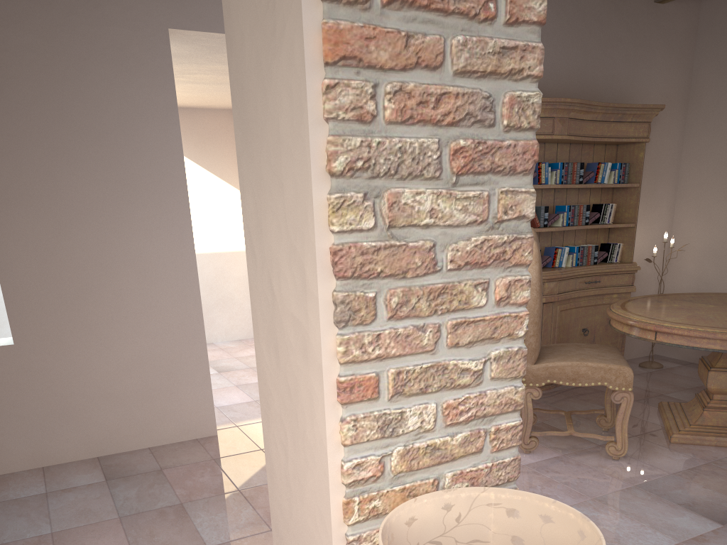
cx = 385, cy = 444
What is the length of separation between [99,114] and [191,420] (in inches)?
67.6

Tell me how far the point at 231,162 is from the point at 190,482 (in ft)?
14.0

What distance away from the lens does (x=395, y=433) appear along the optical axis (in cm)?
122

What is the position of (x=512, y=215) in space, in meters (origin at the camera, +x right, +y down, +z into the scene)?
(0.24, -0.43, 1.20)

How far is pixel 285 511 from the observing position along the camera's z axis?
1.49m

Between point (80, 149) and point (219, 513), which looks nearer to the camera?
point (219, 513)

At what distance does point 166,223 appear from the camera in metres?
3.60

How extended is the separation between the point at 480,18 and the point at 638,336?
9.22ft

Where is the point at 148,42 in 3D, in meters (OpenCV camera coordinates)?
(-1.21, -2.06, 3.30)

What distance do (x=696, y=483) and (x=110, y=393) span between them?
324cm

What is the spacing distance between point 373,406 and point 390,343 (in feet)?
0.40

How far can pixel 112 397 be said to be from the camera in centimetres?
374

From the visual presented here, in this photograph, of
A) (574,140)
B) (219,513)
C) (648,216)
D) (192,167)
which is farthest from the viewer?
(192,167)

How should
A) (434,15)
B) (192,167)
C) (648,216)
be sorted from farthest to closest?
(192,167) > (648,216) > (434,15)

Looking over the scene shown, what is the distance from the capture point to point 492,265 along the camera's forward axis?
122 centimetres

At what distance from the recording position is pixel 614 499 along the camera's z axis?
123 inches

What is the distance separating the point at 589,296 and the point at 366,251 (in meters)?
4.28

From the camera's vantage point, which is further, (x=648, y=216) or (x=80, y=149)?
(x=648, y=216)

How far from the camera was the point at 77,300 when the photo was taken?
3.50 metres

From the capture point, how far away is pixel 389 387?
1.19 metres

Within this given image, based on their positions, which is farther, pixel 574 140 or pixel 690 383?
pixel 690 383

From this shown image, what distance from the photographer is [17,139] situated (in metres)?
3.16

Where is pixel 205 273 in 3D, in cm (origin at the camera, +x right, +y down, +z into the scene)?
(-185, -175, 661)
